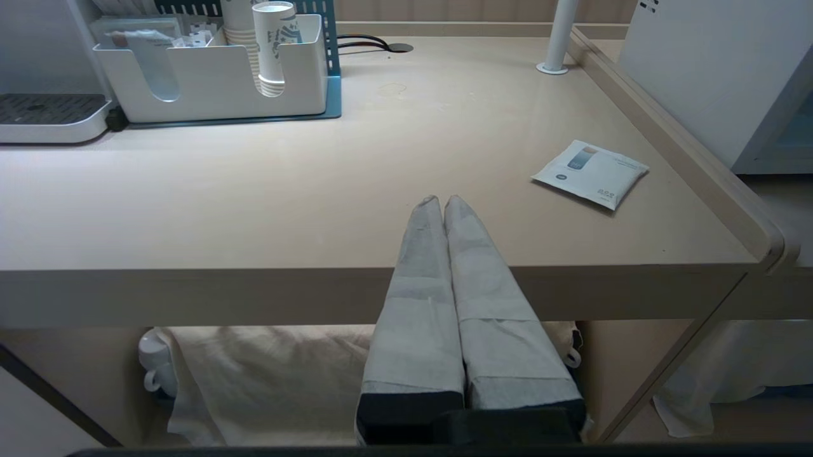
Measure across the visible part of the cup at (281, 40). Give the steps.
Real size ≈ 5.5 cm
Opposite edges: (258, 43), (301, 38)
Size in pixels = √((301 − 258)² + (43 − 38)²) = 43 px
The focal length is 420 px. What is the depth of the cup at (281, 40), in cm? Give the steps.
Distance = focal length × real size / size in pixels = 420 × 5.5 / 43 = 53.7 cm
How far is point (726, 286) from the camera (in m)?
0.423
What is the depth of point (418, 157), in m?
0.522
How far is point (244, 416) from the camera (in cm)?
73.6
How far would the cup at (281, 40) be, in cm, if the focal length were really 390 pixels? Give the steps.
Distance = focal length × real size / size in pixels = 390 × 5.5 / 43 = 49.9 cm
